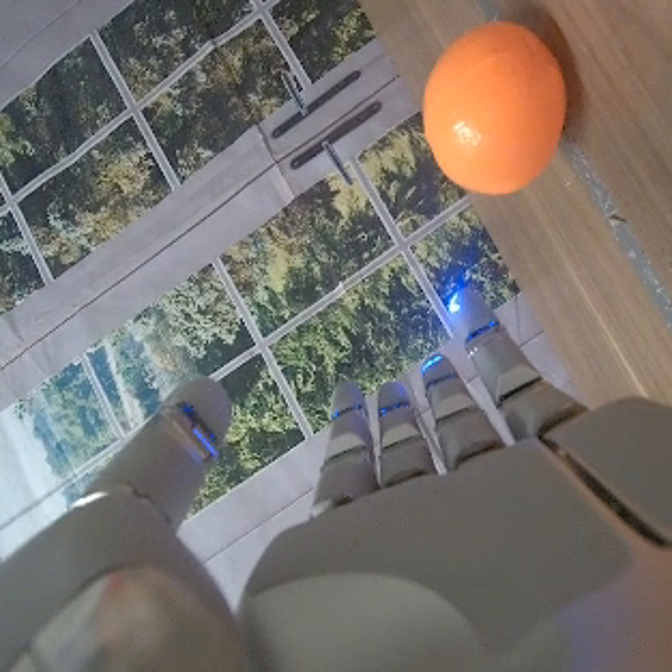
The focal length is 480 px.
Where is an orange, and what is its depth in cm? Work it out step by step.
Pixel: (497, 86)
Endpoints: (441, 56), (548, 162)
Apparent size = sqrt((548 - 441)^2 + (162 - 56)^2) = 151 px
Physical size ≈ 7.3 cm
Distance from the camera = focal length * physical size / apparent size = 480 * 7.3 / 151 = 23.2 cm
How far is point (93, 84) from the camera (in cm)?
61.2
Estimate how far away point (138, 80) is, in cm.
60.4
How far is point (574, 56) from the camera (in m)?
0.232
